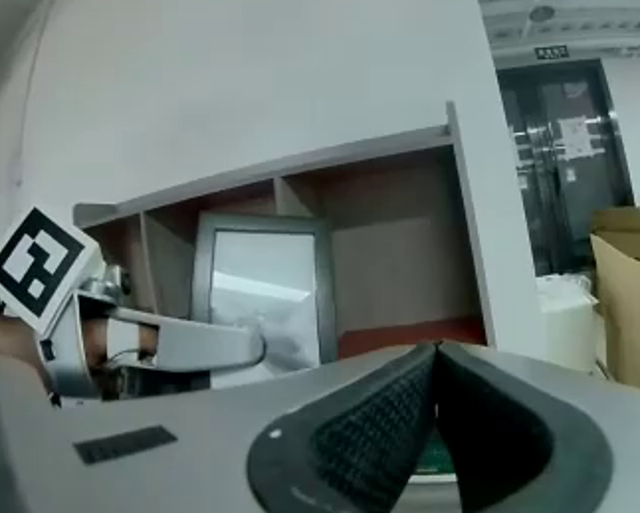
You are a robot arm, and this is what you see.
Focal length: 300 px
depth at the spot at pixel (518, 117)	236 centimetres
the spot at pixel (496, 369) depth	8 centimetres
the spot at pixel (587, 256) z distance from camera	227 centimetres
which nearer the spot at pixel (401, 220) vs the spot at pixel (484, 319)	the spot at pixel (484, 319)
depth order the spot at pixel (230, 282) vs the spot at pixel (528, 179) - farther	the spot at pixel (528, 179)
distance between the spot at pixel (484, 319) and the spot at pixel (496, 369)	29 centimetres
